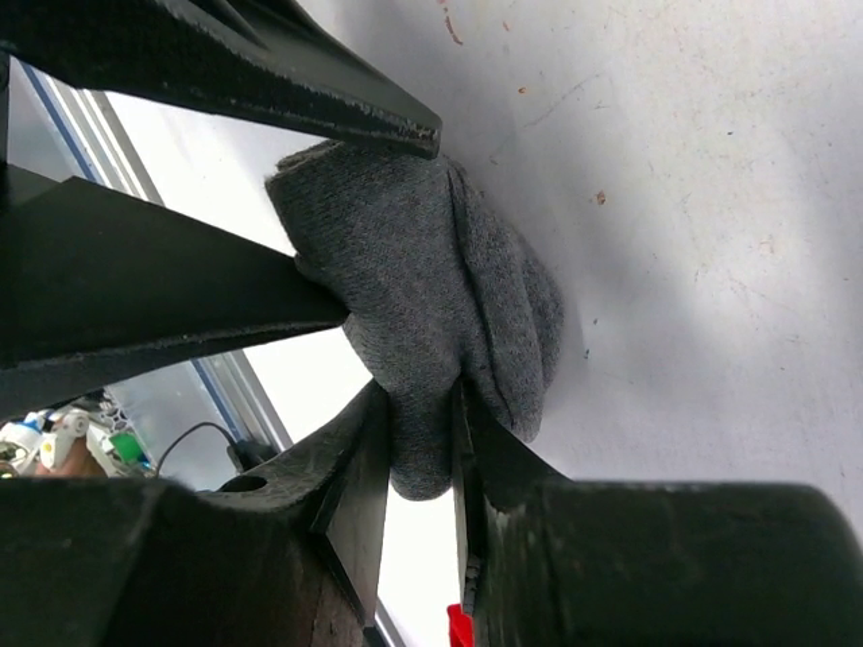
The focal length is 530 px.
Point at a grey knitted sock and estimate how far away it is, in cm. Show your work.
Location: (445, 290)
Edge pixels: (346, 333), (532, 252)
Apparent span = sqrt((532 - 346)**2 + (333 - 252)**2) = 203 px
Real span ~ 4.8 cm
Distance = focal length * real span / apparent span = 530 * 4.8 / 203 = 12.5 cm
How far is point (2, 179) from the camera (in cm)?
10.8
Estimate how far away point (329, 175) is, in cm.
10.7
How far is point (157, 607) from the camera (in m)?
0.037
